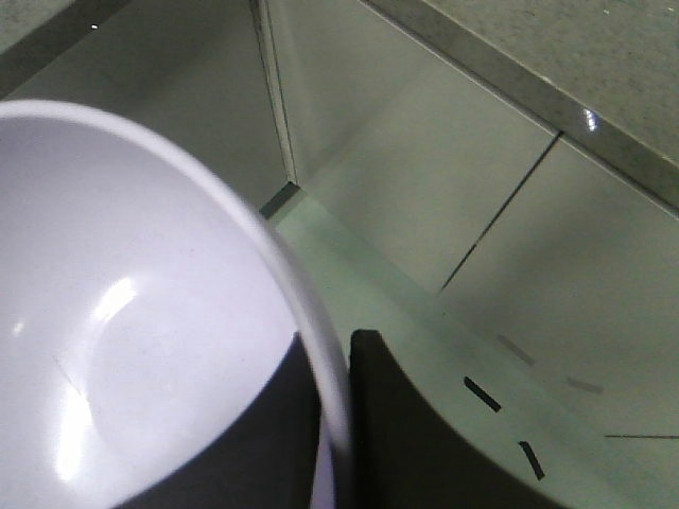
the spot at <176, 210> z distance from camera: 14.5 cm.
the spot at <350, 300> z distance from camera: 116.3 cm.
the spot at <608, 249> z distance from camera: 56.2 cm.
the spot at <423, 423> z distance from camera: 7.8 cm.
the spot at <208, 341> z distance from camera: 15.7 cm.
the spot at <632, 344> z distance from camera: 68.7 cm.
